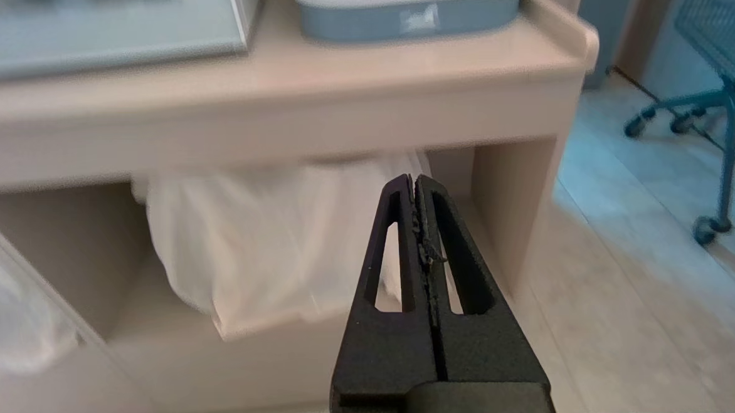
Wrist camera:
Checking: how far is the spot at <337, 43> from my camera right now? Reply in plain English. Estimated at 56.7 cm.
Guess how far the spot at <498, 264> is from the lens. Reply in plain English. The spot at <498, 264> sits about 85.3 cm away.
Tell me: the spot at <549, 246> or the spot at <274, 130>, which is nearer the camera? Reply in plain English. The spot at <274, 130> is nearer the lens.
